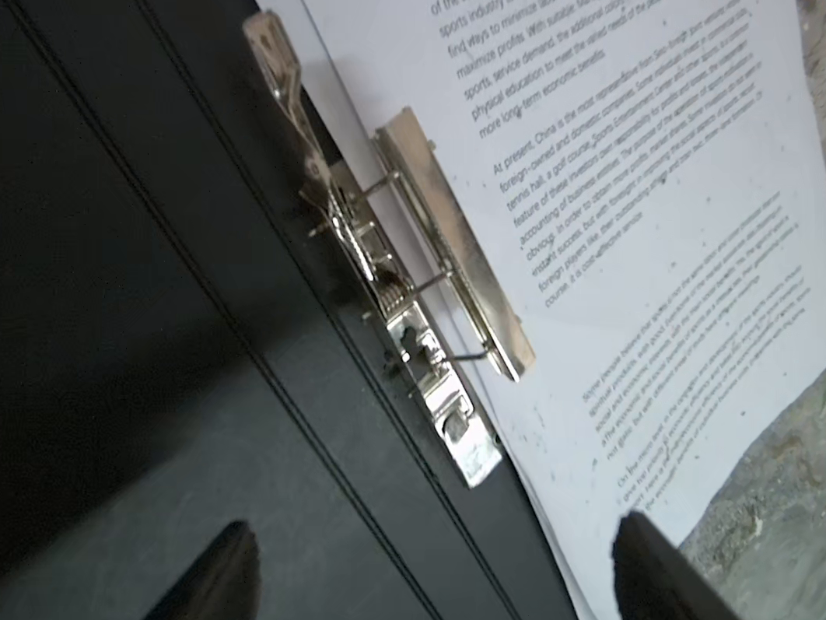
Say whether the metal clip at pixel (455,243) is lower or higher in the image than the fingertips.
Higher
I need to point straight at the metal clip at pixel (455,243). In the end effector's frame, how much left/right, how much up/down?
0.7 cm right / 2.6 cm up
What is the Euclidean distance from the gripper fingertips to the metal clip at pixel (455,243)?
Approx. 6.8 cm
